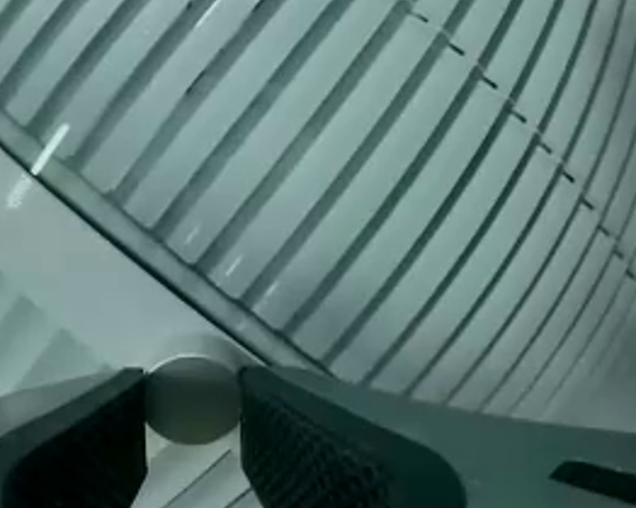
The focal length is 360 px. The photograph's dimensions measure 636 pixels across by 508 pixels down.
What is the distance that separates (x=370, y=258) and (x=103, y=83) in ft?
0.50

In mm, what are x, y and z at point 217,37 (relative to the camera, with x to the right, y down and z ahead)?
(-40, -97, 143)

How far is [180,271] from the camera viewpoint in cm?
15.7

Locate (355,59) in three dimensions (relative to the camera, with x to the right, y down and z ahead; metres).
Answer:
(0.023, -0.093, 0.170)

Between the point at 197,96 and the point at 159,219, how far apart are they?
6.0 cm

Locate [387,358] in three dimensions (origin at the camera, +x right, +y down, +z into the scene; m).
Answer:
(0.037, 0.054, 0.201)

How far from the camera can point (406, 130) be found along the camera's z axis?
184 mm

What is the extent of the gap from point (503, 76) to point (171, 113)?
0.606ft

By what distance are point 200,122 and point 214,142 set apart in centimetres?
1.1

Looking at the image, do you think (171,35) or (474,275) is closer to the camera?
(171,35)

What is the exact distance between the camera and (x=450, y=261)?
0.672 feet

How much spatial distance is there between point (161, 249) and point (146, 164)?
0.130 ft

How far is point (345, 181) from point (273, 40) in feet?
0.25

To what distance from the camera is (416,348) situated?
206 millimetres

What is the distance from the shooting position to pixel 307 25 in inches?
6.25

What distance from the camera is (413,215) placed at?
0.19 metres

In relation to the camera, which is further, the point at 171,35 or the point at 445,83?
the point at 445,83

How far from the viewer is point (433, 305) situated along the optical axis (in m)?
0.21

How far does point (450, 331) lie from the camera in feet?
0.70

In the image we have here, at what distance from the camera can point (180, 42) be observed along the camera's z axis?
0.14m
